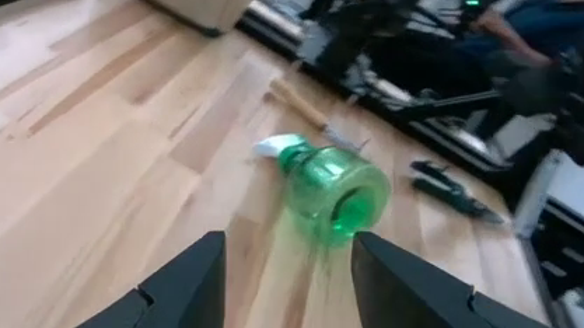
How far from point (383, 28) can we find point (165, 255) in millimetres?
507

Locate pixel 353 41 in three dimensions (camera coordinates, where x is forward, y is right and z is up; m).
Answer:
(0.732, 0.095, 0.192)

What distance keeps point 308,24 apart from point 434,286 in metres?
0.857

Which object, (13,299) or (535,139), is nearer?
(13,299)

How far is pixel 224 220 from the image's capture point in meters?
0.406

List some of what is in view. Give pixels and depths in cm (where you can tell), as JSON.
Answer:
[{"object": "person", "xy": [583, 9]}, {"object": "bottle", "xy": [328, 191], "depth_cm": 40.5}]

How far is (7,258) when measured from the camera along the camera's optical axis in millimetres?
273

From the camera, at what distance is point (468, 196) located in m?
0.700

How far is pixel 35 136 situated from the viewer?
1.180 feet

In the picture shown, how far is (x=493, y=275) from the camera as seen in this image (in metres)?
0.592

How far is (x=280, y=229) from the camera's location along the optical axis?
43.9 cm

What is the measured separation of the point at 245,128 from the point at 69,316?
31.7 cm

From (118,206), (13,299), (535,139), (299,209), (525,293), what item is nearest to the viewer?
(13,299)

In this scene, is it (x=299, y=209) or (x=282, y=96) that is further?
(x=282, y=96)

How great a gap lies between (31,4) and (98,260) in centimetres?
34.7

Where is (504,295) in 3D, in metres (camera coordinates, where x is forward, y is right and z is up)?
(0.570, 0.258, -0.160)

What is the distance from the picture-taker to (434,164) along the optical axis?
75.4cm

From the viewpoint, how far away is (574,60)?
0.563 meters
